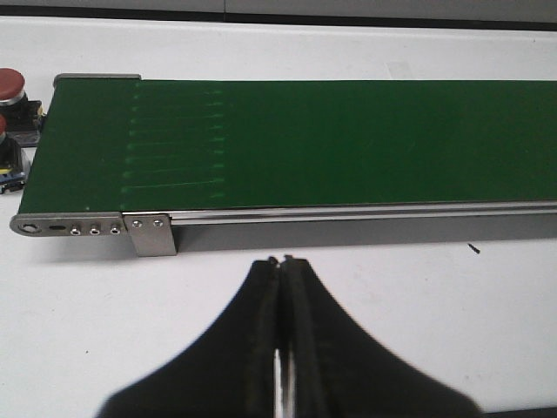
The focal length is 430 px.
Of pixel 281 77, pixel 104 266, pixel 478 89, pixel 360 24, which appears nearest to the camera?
pixel 104 266

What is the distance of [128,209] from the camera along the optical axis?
328 mm

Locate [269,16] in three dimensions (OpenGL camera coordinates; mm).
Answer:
(-14, 241, -596)

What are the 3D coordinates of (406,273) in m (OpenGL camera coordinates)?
(0.118, -0.077, -0.395)

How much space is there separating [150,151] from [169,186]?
0.041 meters

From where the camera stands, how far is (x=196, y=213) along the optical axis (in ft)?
1.101

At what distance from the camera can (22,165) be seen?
15.55 inches

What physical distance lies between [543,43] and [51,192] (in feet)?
2.167

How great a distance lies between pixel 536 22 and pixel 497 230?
385mm

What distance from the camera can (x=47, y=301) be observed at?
1.159 ft

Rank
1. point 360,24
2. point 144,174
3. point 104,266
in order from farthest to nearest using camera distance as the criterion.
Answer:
point 360,24
point 104,266
point 144,174

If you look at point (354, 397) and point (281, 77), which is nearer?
point (354, 397)

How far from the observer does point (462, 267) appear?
0.403 metres

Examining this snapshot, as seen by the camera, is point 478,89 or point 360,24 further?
point 360,24

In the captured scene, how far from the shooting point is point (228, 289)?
372mm

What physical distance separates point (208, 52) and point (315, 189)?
28.6cm

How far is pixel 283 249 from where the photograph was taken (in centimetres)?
39.9

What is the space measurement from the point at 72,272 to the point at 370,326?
0.849 ft

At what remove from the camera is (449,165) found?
381 millimetres

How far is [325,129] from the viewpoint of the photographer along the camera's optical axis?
1.292ft

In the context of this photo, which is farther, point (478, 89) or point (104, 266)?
point (478, 89)

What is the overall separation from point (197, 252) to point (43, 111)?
24.1 cm

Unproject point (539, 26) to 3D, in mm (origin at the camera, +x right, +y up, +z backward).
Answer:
(385, 241, -636)
